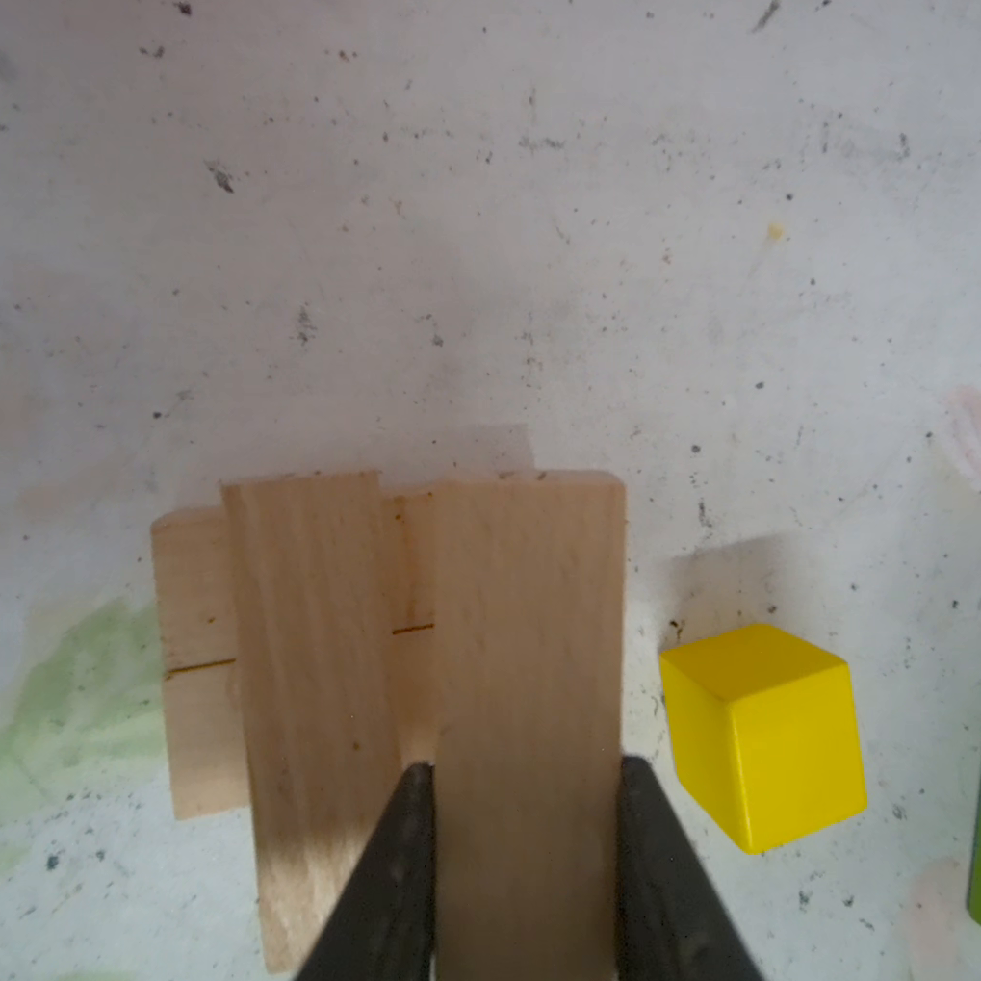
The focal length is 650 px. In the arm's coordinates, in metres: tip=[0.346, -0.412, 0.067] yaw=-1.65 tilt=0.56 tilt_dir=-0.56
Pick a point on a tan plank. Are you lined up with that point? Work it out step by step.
Tan plank: at (529, 638)
Spot straight below the gripper: (524, 808)
Gap right in the picture ≈ -0.003 m
Gap up in the picture ≈ 0.026 m
Picture right, in the arm's axes = (cos(yaw), sin(yaw)) = (cos(-1.65), sin(-1.65)) = (-0.079, -0.997)
Picture up, in the arm's axes = (-sin(yaw), cos(yaw)) = (0.997, -0.079)
Move = gap right × picture right + gap up × picture up = -0.003 × (-0.079, -0.997) + 0.026 × (0.997, -0.079) = (0.026, 0.001) m
Goal = tip + move = (0.346, -0.412) + (0.026, 0.001) = (0.372, -0.411) m
Length of the move = √(0.026² + 0.001²) = 0.026 m
Lined up (within 0.02 m)? 0.026 ≥ 0.02, so no
